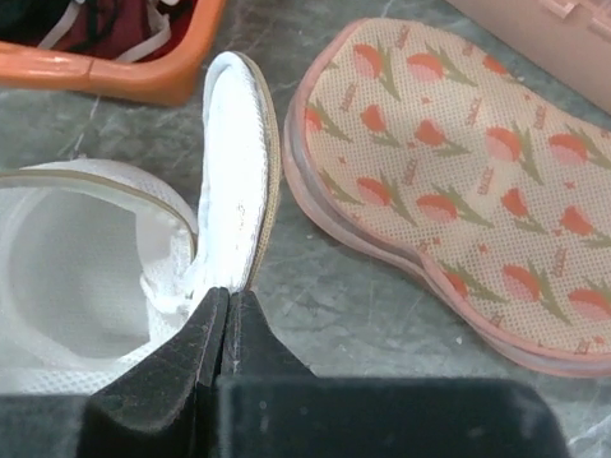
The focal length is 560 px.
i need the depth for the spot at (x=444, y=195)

Looking through the camera, the spot at (x=444, y=195) is about 41.7 centimetres away.

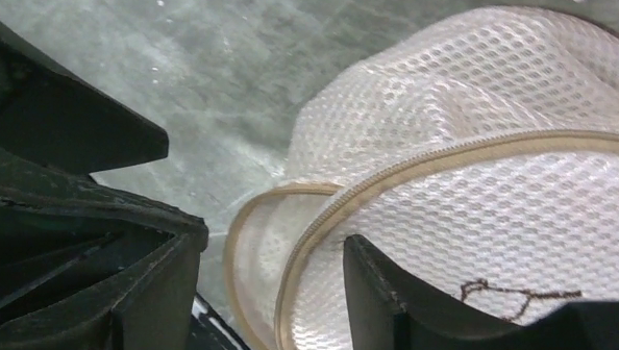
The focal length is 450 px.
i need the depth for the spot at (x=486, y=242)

Looking through the camera, the spot at (x=486, y=242) is about 13.6 centimetres away.

